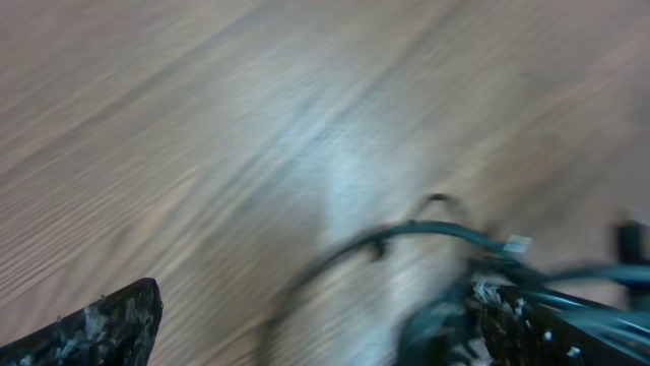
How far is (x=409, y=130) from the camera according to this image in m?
0.283

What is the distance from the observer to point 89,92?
0.270 m

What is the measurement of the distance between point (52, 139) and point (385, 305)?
0.303 meters

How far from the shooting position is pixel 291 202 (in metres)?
0.272

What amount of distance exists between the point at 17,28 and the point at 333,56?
26.2cm

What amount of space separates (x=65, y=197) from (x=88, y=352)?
0.254m

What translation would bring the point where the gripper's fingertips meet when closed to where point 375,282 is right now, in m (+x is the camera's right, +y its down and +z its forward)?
(0.041, 0.047, 0.175)

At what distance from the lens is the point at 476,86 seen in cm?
29.0

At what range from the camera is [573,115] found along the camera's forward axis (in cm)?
29.3

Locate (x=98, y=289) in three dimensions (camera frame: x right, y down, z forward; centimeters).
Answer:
(-18.0, 8.3, 25.8)

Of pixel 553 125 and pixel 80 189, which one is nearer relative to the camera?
pixel 80 189

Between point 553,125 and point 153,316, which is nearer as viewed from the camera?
point 153,316

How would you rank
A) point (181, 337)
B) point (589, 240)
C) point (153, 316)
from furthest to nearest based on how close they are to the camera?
point (589, 240) > point (181, 337) > point (153, 316)

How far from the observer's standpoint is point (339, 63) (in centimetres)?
28.4

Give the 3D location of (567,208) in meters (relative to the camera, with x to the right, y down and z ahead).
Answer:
(0.210, 0.022, 0.285)

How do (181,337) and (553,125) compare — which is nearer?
(181,337)

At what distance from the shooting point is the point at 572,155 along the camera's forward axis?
29.0cm

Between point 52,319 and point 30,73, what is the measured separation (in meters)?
0.199

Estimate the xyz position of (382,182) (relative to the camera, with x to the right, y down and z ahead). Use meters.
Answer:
(0.047, -0.001, 0.278)

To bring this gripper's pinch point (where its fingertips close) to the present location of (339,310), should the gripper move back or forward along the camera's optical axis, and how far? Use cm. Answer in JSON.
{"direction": "forward", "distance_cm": 17.2}

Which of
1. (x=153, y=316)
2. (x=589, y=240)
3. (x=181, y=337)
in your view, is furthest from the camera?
(x=589, y=240)

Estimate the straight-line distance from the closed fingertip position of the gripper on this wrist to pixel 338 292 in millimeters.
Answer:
181

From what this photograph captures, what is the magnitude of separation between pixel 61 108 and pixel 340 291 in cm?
27.3

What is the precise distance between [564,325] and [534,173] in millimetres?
259

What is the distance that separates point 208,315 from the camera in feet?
0.855

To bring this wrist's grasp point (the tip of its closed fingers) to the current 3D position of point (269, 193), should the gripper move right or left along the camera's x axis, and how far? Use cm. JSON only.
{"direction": "left", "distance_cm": 4.5}

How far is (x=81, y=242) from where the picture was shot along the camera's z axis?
260mm
